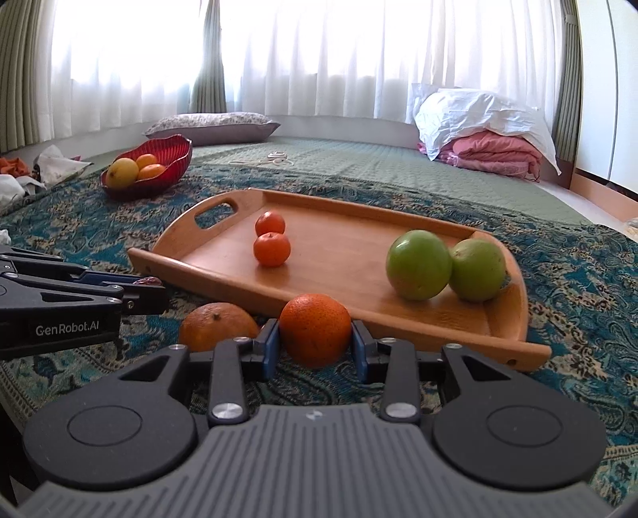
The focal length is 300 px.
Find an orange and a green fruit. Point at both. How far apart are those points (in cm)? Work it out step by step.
Orange: pixel (315, 331), depth: about 12.7 cm
Green fruit: pixel (417, 261), depth: about 22.5 cm
Difference in the image plane: about 8.5 cm
Depth difference = 22.5 - 12.7 = 9.8 cm
Distance = sqrt(difference in the image plane^2 + depth difference^2) = sqrt(8.5^2 + 9.8^2) = 13.0 cm
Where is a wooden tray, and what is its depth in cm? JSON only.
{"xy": [339, 242], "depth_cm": 34.6}
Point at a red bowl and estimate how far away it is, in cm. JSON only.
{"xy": [174, 152], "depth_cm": 61.9}
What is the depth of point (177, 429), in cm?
4.8
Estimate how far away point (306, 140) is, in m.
1.540
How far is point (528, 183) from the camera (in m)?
1.046
